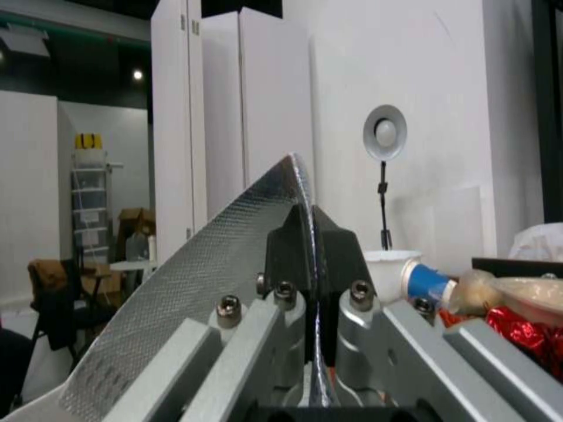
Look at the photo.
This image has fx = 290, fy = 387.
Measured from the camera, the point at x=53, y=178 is 310 centimetres away.
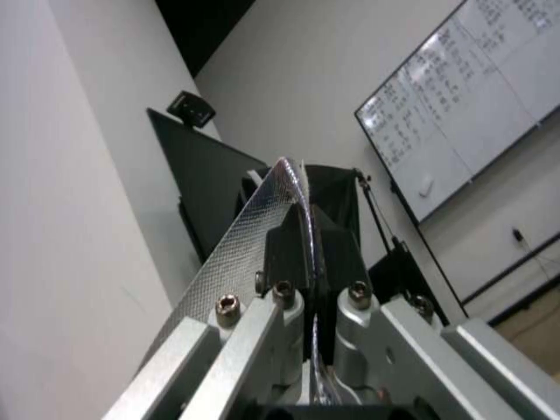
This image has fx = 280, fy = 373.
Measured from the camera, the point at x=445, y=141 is 217 centimetres away.
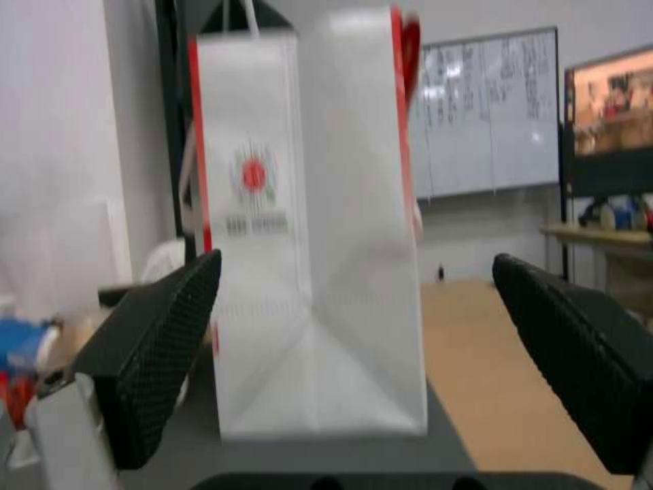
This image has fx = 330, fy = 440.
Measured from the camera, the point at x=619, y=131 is 106 centimetres away.
